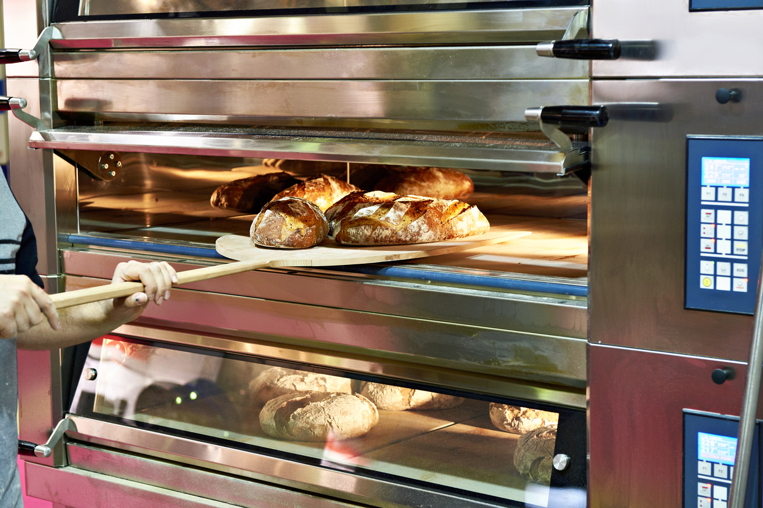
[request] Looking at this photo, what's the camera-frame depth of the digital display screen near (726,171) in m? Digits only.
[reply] 1.80
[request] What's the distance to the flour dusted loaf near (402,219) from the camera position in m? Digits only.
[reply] 2.31
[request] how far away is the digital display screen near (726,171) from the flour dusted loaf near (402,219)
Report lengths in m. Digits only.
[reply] 0.72
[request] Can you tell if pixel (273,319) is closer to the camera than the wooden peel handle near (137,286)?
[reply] no
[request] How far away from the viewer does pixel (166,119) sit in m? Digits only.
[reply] 2.39
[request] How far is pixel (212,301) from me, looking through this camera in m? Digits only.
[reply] 2.34
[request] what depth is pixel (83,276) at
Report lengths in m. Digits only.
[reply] 2.49
